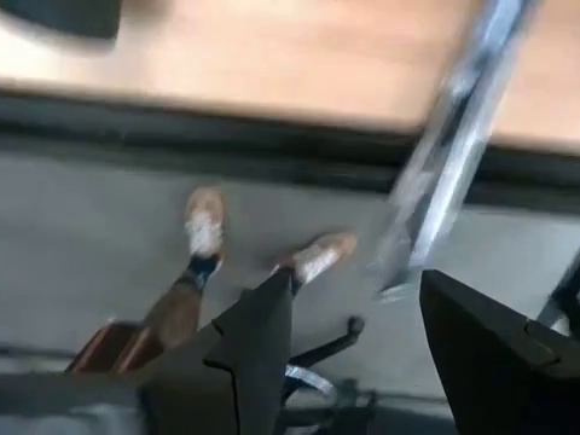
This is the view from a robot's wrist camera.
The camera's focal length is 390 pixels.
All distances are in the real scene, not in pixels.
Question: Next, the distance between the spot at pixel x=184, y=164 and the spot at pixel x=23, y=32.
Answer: 0.049 metres

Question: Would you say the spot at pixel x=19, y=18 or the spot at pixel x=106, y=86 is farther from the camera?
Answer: The spot at pixel x=106, y=86

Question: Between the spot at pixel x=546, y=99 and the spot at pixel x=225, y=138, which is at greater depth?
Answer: The spot at pixel x=225, y=138

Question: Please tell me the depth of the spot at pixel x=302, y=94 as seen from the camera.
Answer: 0.099 metres

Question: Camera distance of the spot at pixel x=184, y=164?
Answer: 0.116 metres

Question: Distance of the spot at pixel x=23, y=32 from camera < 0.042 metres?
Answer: No

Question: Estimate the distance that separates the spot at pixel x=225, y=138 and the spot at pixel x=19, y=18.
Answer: 0.049 metres

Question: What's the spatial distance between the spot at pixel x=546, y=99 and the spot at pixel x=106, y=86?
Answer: 0.112 metres

